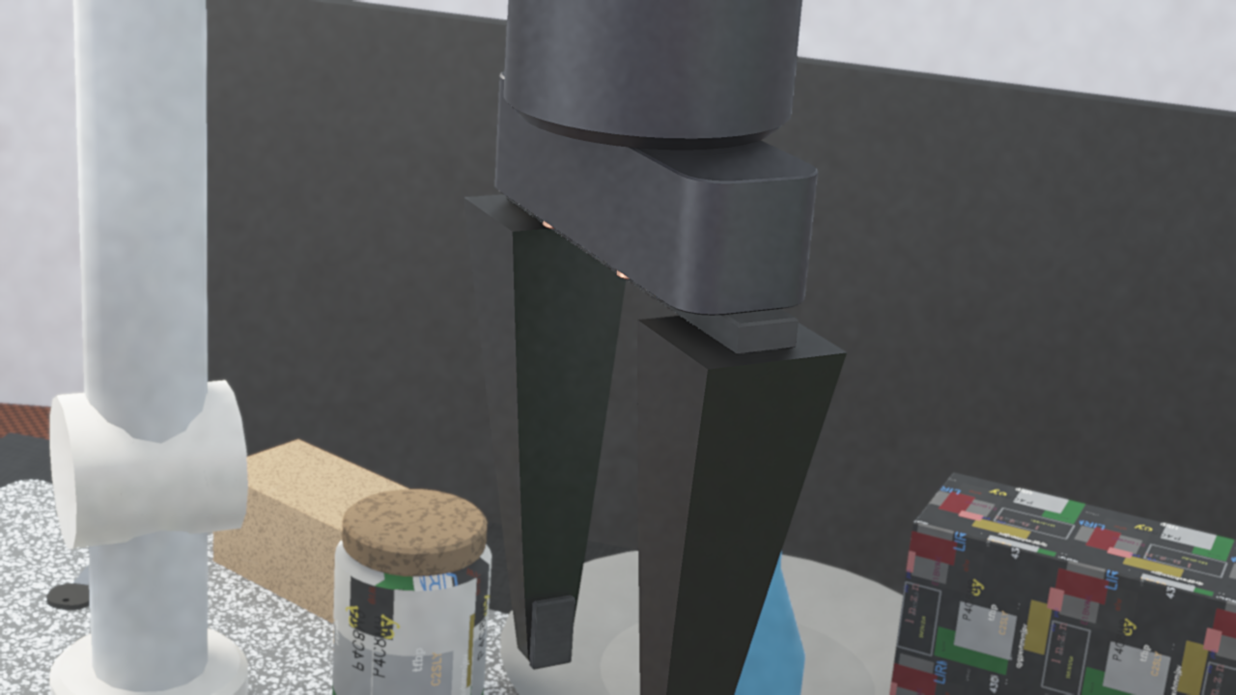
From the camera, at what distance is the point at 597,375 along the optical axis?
0.430 metres

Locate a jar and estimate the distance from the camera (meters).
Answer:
(411, 597), 0.914 meters

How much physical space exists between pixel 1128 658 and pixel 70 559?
2.056 ft

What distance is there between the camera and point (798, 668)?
2.543 feet

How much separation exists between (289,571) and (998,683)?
1.464 feet

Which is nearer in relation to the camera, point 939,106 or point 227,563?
point 227,563

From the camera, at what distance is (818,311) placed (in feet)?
4.496

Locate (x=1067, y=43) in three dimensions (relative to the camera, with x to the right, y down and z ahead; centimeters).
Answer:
(79.1, -53.4, 338.5)

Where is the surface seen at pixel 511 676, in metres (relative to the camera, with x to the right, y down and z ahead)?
(-0.055, 0.170, 0.992)

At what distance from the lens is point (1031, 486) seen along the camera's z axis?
1370 millimetres

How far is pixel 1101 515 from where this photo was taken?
803 millimetres

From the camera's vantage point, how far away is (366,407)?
1.493 m

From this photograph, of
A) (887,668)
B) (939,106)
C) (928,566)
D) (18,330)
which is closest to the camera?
(928,566)

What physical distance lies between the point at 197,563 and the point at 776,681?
30.3 cm

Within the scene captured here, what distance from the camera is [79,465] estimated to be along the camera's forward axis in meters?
0.859

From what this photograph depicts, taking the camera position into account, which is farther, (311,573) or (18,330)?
(18,330)

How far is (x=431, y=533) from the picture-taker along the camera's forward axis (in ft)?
3.043

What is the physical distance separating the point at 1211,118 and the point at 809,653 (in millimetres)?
467
